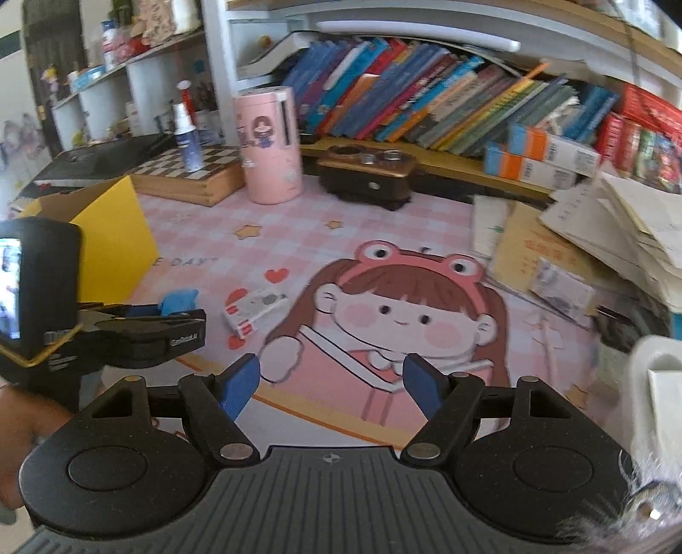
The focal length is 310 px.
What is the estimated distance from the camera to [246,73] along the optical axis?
466mm

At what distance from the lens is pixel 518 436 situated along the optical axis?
55mm

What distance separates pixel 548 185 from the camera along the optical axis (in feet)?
1.200

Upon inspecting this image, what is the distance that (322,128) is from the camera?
0.535m

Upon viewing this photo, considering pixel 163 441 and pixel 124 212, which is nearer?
pixel 163 441

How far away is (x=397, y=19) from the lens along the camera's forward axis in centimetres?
42.6

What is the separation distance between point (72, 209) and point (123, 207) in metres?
0.137

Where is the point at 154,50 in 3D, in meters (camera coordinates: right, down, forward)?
(-0.418, -0.551, 0.520)

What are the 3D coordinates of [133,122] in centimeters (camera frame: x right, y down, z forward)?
(-59.6, -48.5, 74.5)

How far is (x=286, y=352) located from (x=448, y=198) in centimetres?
34.0

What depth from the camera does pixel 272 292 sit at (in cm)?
28.3

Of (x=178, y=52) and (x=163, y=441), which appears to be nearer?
(x=163, y=441)

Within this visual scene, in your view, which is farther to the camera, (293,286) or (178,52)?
(178,52)

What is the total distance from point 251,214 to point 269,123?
0.127 meters

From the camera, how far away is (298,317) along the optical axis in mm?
278

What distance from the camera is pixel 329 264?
33.0 centimetres

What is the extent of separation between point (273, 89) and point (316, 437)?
1.303 feet

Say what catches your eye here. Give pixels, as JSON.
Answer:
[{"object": "loose papers", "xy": [617, 238]}]
